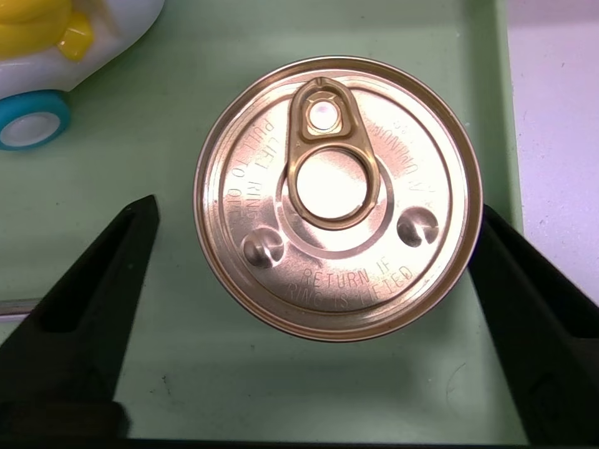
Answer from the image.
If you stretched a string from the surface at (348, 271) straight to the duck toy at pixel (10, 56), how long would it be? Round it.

~10 centimetres

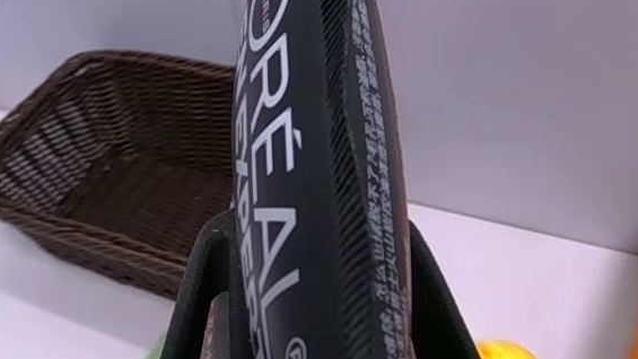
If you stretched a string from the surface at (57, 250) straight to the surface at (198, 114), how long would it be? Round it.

~17 centimetres

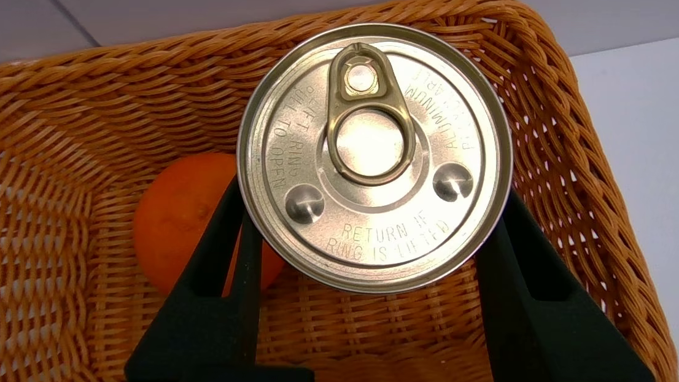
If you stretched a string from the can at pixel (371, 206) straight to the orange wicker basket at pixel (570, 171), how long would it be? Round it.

~13 centimetres

